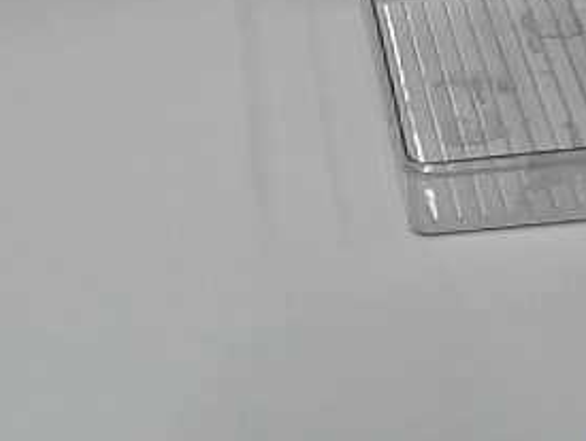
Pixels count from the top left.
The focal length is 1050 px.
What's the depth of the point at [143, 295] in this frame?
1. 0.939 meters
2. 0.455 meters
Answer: 2.
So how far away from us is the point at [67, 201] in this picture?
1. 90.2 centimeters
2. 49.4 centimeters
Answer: 2.
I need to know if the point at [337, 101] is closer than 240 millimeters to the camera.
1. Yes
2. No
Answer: 2.
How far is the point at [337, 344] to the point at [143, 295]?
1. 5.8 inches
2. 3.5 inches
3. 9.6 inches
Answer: 2.
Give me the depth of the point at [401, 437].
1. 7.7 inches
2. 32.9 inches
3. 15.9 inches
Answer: 3.
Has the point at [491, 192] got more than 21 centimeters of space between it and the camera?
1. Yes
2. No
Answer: 1.
